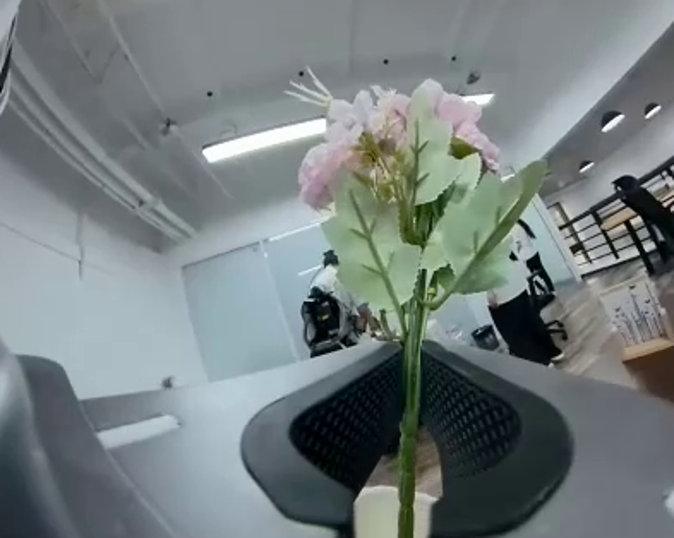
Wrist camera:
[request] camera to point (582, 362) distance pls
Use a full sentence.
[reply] The distance from the camera to point (582, 362) is 1.35 m.
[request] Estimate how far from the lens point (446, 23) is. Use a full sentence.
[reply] Seen from the camera, point (446, 23) lies at a depth of 1.97 m.
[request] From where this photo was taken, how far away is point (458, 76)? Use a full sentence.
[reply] The camera sees point (458, 76) at a depth of 2.68 m.
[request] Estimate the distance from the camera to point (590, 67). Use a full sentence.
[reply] In this image, the depth of point (590, 67) is roughly 1.48 m.
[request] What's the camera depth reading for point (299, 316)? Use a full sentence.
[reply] Seen from the camera, point (299, 316) lies at a depth of 3.09 m.
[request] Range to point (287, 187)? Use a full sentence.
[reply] The camera depth at point (287, 187) is 3.45 m.
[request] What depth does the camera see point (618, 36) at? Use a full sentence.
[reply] The distance from the camera to point (618, 36) is 0.96 m.
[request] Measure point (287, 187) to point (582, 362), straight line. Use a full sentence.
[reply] The straight-line distance between point (287, 187) and point (582, 362) is 3.67 m.
